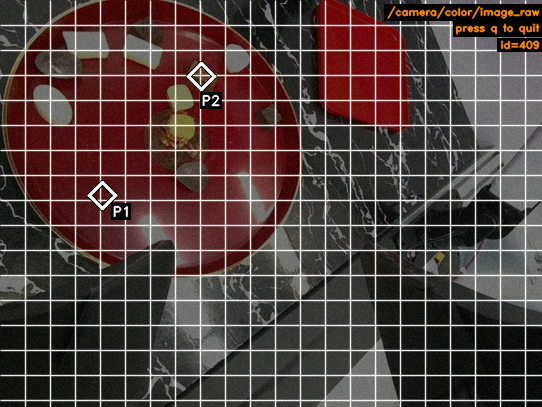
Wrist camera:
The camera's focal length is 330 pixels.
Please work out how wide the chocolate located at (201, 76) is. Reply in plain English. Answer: The width of the chocolate located at (201, 76) is 32 mm.
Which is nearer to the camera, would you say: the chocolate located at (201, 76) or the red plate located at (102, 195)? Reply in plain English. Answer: The chocolate located at (201, 76) and the red plate located at (102, 195) differ in depth, and the closer of them is the red plate.
